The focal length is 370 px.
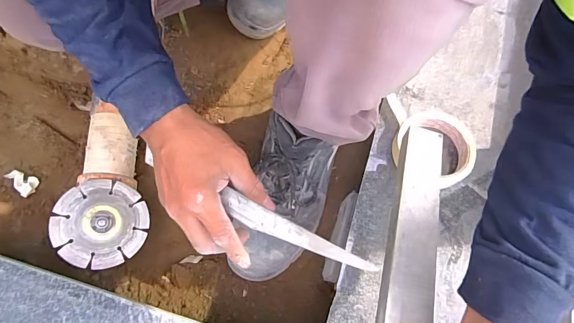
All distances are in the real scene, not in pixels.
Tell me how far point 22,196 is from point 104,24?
1.184 feet

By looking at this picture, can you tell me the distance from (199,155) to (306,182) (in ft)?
0.650

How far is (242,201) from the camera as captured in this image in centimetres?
32.5

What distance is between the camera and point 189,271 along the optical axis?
0.497 m

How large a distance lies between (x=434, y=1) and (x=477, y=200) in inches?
13.64

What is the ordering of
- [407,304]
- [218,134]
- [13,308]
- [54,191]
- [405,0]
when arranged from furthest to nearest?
[54,191], [13,308], [218,134], [407,304], [405,0]

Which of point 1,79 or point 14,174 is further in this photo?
point 1,79

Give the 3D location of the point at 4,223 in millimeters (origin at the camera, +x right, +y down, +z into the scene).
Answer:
(-391, 86, 507)

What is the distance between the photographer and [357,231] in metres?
0.433

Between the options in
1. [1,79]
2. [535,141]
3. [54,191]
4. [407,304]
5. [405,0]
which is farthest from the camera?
[1,79]

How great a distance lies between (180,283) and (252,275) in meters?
0.097

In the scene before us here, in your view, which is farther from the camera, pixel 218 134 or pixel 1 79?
pixel 1 79

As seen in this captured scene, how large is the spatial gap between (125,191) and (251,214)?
0.236 meters

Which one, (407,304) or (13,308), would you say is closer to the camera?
(407,304)

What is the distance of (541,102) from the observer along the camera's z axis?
10.31 inches

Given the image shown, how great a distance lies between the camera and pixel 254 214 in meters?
0.315

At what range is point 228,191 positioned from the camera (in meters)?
0.334

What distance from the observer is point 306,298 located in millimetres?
493

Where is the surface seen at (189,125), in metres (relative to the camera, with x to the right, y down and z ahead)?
(-0.084, -0.031, 0.319)

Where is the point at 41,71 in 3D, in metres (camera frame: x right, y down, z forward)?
(-0.401, -0.148, 0.598)

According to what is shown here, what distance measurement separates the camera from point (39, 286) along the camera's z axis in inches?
14.91

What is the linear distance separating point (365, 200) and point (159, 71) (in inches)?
10.71

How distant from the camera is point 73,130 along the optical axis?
576mm
